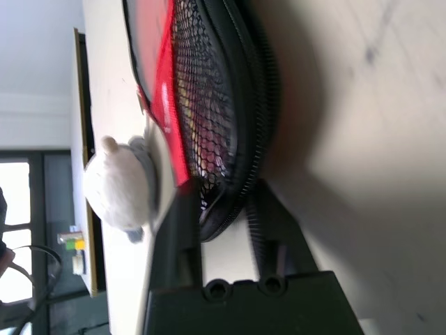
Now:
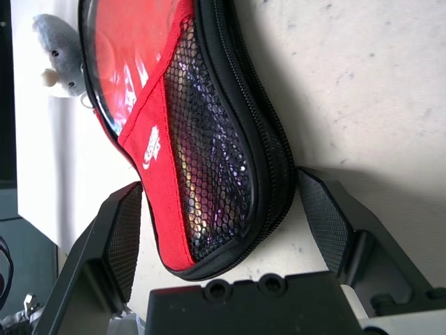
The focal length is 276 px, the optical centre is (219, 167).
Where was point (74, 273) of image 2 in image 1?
on the gripper
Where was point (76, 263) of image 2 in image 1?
on the gripper
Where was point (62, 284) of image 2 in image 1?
on the gripper
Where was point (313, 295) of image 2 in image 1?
on the gripper
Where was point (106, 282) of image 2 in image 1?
on the gripper
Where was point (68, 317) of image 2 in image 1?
on the gripper
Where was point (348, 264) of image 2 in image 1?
on the gripper
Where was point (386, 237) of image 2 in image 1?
on the gripper
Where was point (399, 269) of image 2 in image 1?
on the gripper
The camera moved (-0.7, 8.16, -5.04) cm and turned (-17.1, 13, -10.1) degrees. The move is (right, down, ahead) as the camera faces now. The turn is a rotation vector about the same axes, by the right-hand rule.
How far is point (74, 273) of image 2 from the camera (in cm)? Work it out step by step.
Same point in image 1: it moves with the camera, so can't triangulate
Depth by eye ≈ 7.7 cm
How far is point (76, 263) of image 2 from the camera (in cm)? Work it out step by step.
Same point in image 1: it moves with the camera, so can't triangulate
Depth by eye ≈ 8.0 cm
